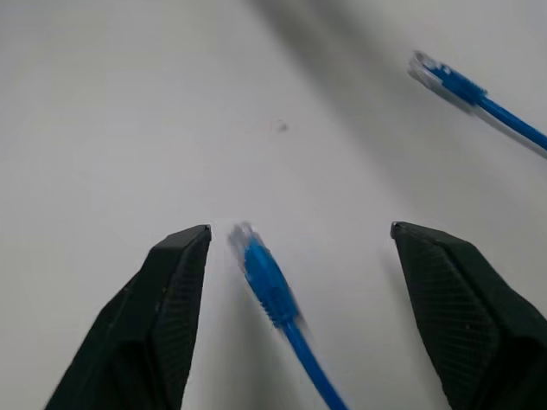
Can you measure the surface at (352, 124) to the surface at (288, 291)? (in cm) 9.2 cm
The surface at (352, 124) and the surface at (426, 272): which one is nearer to the camera? the surface at (426, 272)
How far is it from the surface at (299, 329) over to the surface at (283, 397)? (in cm) 2.3 cm
How far is the surface at (271, 17) away from the surface at (306, 50)? (in cm) 3.7 cm
For the surface at (306, 50) and the surface at (299, 329), which is farther from the camera? the surface at (306, 50)
is the camera less than 8 cm away from the surface at (288, 291)
True or false? false
which is nearer, the surface at (283, 397) or the surface at (271, 17) the surface at (283, 397)
